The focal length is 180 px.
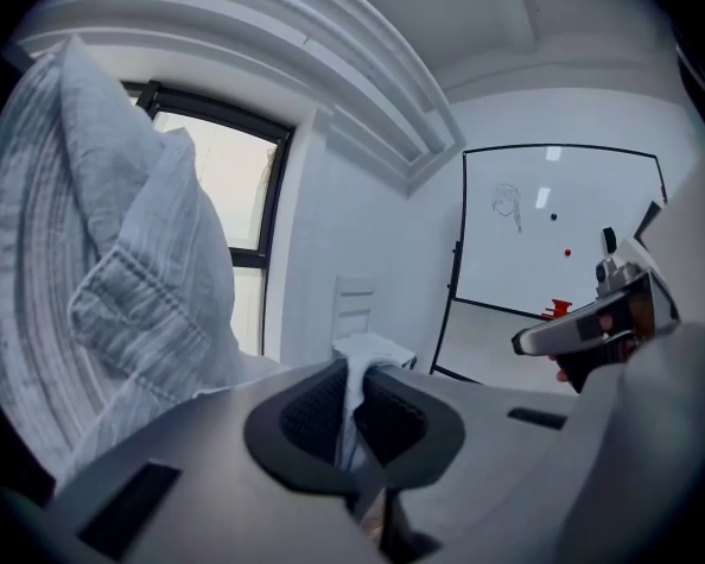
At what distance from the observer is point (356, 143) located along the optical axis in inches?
40.20

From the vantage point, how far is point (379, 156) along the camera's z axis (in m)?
1.185

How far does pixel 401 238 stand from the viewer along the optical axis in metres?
1.519

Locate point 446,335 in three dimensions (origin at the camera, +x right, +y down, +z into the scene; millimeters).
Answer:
(695, 399, 1219)

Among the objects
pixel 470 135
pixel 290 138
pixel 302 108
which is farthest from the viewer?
pixel 470 135

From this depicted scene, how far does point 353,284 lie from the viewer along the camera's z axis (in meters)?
1.191

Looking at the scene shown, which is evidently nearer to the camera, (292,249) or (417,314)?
(292,249)

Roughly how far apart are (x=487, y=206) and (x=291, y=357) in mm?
1363

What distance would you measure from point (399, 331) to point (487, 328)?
70.4 cm

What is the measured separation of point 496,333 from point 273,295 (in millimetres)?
1404

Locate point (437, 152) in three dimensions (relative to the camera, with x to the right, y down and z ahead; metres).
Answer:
(0.750, -1.123, 1.269)

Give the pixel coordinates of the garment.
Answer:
(125, 296)

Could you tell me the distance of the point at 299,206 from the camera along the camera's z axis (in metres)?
0.812

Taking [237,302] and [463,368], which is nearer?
[237,302]

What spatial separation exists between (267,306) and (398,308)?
1.049 metres

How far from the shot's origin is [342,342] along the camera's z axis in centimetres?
114.1

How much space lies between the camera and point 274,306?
3.055 ft

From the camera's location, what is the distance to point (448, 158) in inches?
47.64
